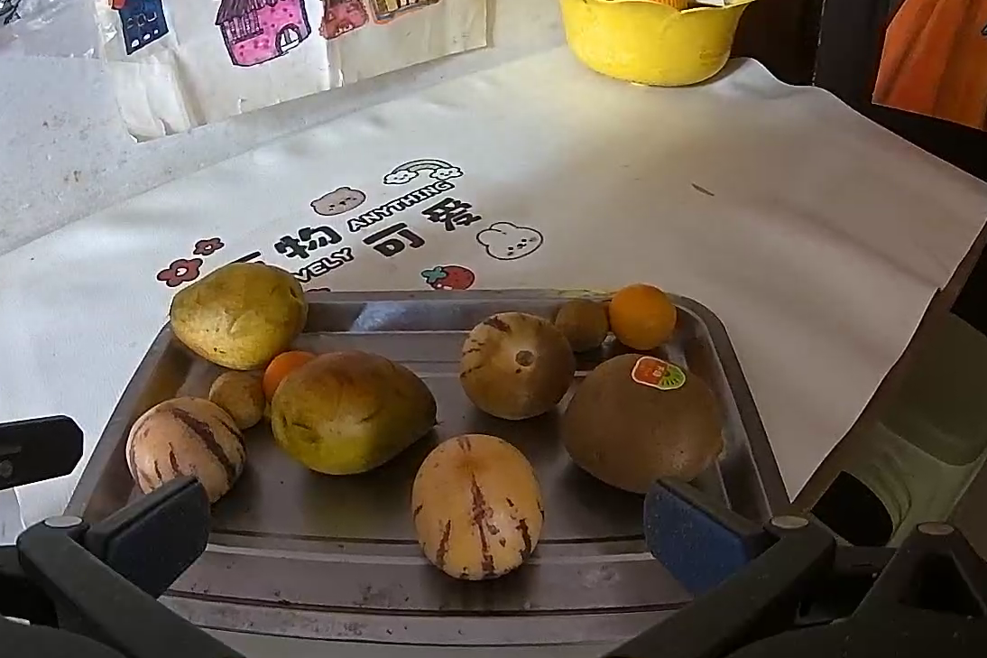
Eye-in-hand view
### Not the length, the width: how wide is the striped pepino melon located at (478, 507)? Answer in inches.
Side to side, the width of the striped pepino melon located at (478, 507) is about 1.8 inches.

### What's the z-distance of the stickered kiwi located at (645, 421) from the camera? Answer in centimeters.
The distance between the lens and the stickered kiwi located at (645, 421) is 24.6 centimeters.

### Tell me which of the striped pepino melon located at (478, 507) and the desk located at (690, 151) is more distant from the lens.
Given the striped pepino melon located at (478, 507) and the desk located at (690, 151), the farther one from the lens is the desk.

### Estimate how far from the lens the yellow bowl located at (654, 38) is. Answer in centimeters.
Relative to the camera, the yellow bowl located at (654, 38) sits at a depth of 54.3 centimeters.

